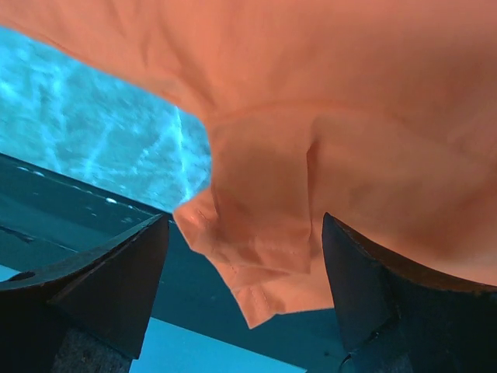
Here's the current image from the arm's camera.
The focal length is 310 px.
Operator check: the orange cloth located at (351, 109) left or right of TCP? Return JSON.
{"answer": "right"}
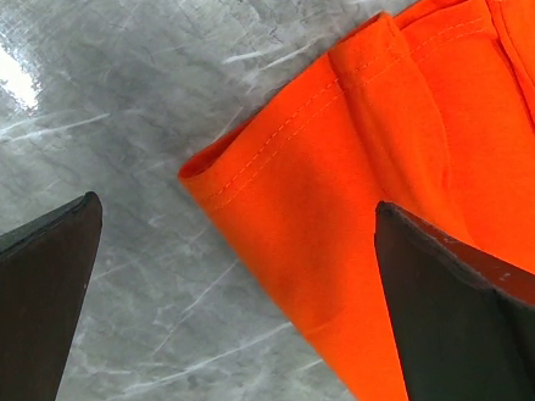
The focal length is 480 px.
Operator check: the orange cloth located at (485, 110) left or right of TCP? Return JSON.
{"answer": "right"}
